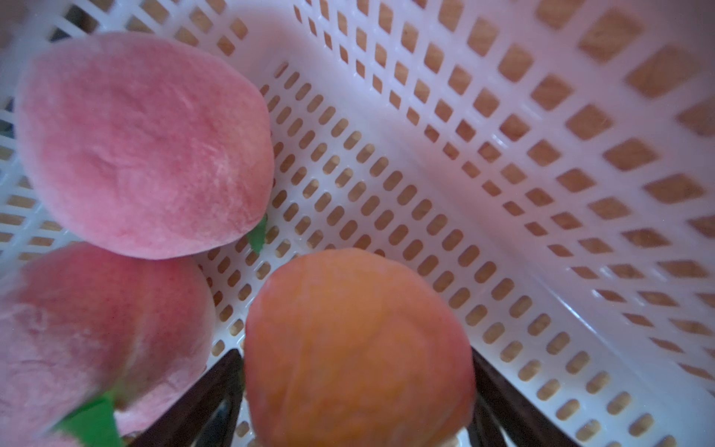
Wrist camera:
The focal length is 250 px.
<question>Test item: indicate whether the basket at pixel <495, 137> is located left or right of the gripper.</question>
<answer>right</answer>
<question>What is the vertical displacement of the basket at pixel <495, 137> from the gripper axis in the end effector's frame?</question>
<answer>up by 2.9 inches</answer>
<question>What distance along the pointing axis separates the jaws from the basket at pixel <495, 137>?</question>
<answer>roughly 0.8 inches</answer>
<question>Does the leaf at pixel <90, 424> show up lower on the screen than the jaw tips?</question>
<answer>yes</answer>
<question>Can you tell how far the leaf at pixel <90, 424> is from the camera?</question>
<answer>roughly 3.0 inches</answer>
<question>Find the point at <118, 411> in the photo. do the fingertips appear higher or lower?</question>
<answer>higher</answer>
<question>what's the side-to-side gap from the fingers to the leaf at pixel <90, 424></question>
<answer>left by 3.2 inches</answer>
